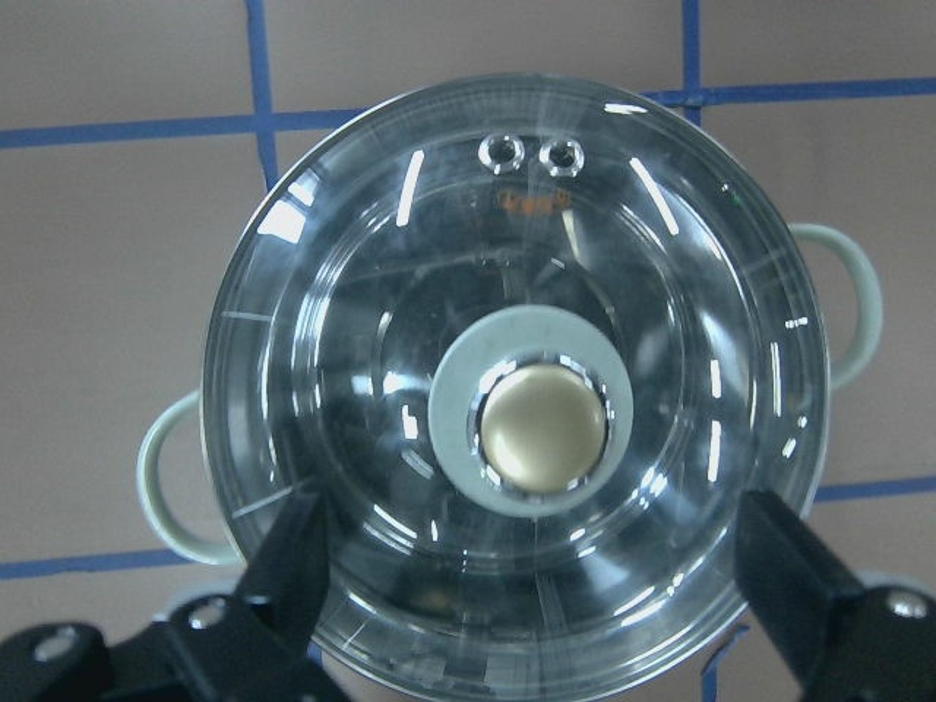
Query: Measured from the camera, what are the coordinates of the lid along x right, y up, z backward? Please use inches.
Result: (0.4, 0.4, -8.3)
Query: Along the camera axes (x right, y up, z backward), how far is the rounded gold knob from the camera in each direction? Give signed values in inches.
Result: (0.8, -0.9, -8.0)
